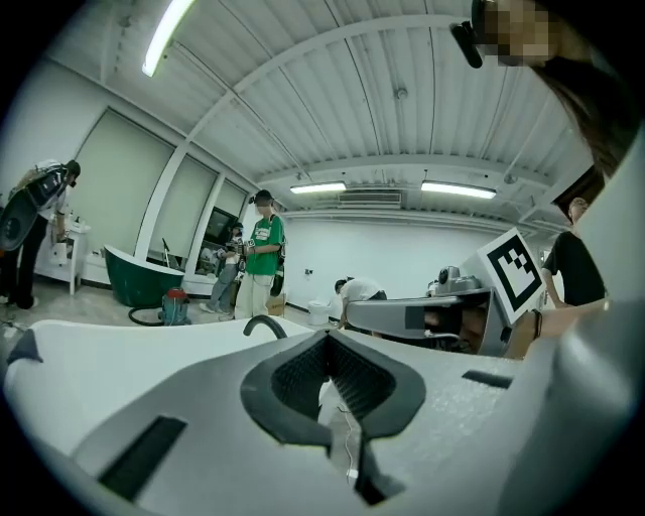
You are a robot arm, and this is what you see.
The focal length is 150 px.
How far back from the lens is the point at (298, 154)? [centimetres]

The camera is 240.1 centimetres from the point at (298, 154).

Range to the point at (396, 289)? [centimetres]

Its depth is about 302.6 centimetres.

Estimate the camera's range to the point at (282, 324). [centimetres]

It's roughly 117.5 centimetres from the lens.

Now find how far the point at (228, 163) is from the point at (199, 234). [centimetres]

Close to 154.4 centimetres.

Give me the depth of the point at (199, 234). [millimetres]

Roughly 2513 millimetres from the viewpoint.

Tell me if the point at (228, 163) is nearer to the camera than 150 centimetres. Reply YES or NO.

NO

